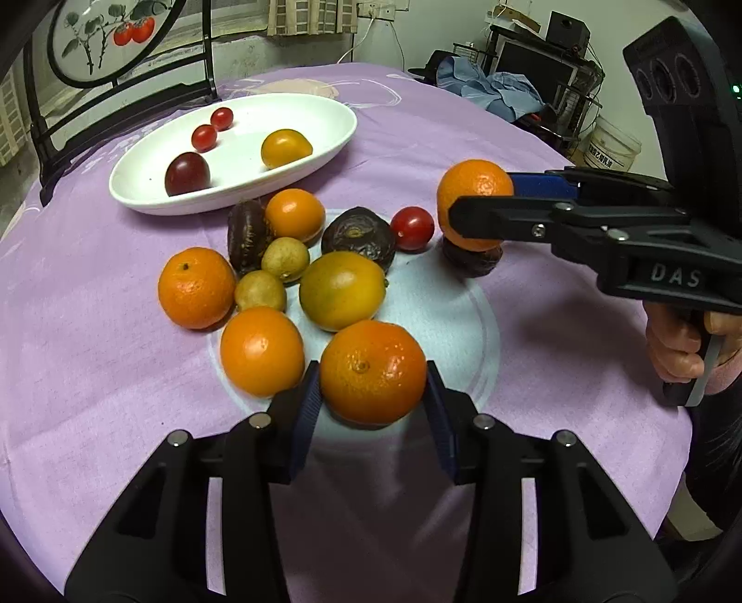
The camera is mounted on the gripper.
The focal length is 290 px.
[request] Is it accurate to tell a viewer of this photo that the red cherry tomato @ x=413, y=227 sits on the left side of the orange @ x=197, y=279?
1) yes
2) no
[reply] 2
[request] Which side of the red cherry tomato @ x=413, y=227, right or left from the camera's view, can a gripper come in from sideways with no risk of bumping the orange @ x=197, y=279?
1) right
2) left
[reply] 1
